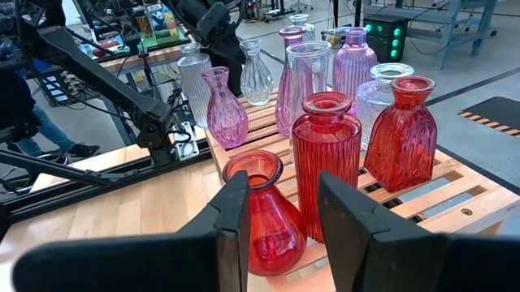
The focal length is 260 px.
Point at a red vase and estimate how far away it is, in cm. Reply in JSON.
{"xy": [403, 139], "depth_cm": 25.5}
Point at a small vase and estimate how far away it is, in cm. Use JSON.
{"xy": [279, 235], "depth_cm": 20.0}
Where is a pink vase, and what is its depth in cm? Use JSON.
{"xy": [293, 32], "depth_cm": 36.1}
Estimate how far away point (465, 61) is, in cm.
295.9
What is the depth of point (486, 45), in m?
3.19
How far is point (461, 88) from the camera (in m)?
2.49
